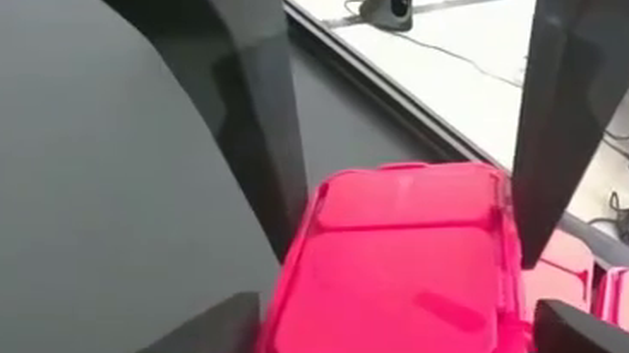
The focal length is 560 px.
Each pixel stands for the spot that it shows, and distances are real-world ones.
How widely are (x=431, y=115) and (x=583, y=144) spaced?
305mm

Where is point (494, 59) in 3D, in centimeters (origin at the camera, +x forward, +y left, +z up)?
(257.7, -83.7, 54.1)

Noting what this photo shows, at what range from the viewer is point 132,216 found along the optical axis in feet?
0.982

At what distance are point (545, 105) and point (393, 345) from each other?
5.1 centimetres

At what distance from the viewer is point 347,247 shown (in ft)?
0.368

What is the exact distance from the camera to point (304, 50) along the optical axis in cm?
46.5

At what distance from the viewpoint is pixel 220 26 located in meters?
0.102

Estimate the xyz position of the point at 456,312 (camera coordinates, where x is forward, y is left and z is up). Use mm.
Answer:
(93, -25, -24)

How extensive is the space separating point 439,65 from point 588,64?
2.412 meters

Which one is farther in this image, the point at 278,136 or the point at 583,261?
the point at 583,261

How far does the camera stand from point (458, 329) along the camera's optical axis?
0.296 ft

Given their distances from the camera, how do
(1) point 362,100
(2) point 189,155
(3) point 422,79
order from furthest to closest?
1. (3) point 422,79
2. (1) point 362,100
3. (2) point 189,155

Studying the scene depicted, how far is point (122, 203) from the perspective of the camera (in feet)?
1.001

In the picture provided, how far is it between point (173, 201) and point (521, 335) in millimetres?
250

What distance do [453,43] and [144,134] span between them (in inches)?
96.65

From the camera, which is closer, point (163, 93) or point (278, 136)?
point (278, 136)

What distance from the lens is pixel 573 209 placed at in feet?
5.961

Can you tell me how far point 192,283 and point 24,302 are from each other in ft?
0.239

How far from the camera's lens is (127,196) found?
1.014 feet

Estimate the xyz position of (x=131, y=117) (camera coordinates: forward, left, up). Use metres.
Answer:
(0.359, 0.114, 0.036)

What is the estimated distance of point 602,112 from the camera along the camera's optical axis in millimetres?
98

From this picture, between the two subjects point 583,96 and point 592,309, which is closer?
point 583,96

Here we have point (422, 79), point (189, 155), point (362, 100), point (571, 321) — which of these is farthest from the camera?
point (422, 79)
